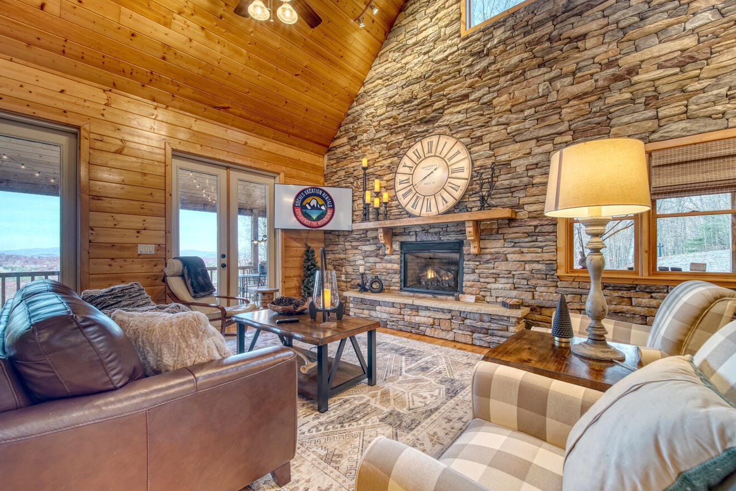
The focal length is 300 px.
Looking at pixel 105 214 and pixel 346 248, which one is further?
pixel 346 248

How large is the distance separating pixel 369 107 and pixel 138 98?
3.05 metres

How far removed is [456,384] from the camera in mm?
2428

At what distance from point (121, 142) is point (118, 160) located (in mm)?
213

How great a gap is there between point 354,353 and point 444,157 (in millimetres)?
2744

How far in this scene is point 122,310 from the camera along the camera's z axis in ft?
4.69

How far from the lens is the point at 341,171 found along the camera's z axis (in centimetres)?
543

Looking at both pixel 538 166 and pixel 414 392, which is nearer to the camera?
pixel 414 392

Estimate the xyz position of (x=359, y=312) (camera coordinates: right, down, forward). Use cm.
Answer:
(-12, 108, 477)

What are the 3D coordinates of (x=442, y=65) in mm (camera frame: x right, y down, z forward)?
(1030, -2429, 4170)

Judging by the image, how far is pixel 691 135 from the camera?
2.51 m

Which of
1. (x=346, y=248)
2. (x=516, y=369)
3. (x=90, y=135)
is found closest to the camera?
(x=516, y=369)

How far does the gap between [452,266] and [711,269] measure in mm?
2418

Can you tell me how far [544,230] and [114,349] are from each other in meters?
3.57

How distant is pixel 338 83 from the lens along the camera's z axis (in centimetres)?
490

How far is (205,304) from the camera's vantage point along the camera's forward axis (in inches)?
139

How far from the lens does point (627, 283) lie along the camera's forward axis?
2.74 m

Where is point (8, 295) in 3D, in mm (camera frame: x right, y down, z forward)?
(-3509, 501, 3148)

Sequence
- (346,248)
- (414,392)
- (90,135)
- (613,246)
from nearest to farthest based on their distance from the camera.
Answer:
(414,392) < (613,246) < (90,135) < (346,248)

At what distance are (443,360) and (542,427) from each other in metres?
1.99

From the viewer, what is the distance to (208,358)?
4.18 feet

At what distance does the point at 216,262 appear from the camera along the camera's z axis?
4.48 metres

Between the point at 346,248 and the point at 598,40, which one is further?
the point at 346,248
